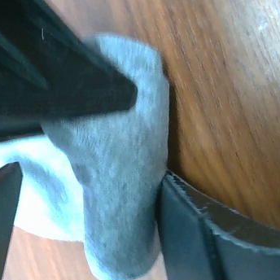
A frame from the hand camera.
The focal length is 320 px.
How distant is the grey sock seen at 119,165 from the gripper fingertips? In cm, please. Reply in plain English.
Right now, the grey sock seen at 119,165 is 3.7 cm from the gripper tips.
